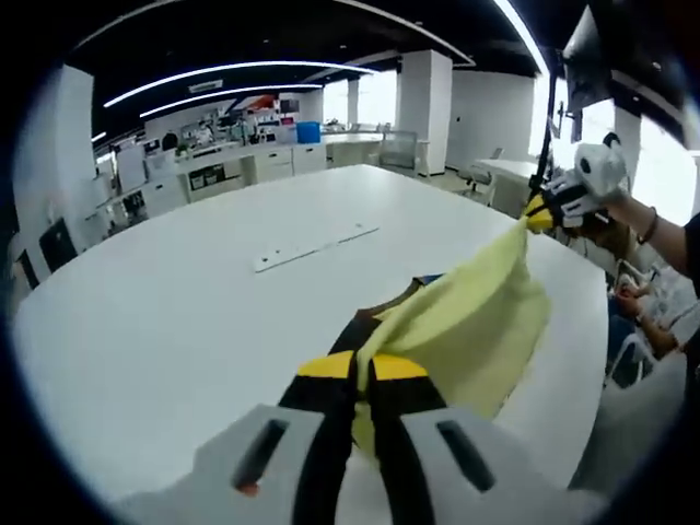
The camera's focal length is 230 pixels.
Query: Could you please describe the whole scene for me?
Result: A gripper with yellow-tipped fingers holds one end of a pale yellow-green cloth over a large white table, while another gripper at the right holds the cloth too. A thin white strip lies on the table. Behind it is a bright office or lab space with counters, chairs, windows and long ceiling lights, and someone is seated at the right.
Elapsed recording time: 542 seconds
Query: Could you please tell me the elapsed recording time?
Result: 542 seconds
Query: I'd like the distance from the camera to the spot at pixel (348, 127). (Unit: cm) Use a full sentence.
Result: The spot at pixel (348, 127) has a depth from the camera of 517.6 centimeters.
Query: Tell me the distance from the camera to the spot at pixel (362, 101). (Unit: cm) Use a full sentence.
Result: From where the picture was taken, the spot at pixel (362, 101) is about 549.4 centimeters away.
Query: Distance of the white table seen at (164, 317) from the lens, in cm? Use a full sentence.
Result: By my estimate, the white table seen at (164, 317) is 27.4 centimeters from the camera.
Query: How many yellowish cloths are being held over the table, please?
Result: One
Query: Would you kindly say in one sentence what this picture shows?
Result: It shows a wide-angle view of two grippers stretching a yellowish cloth over a white table in an office-like room.
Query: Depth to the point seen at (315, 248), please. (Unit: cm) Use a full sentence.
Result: The estimated depth of the point seen at (315, 248) from the camera is 46.0 centimeters.
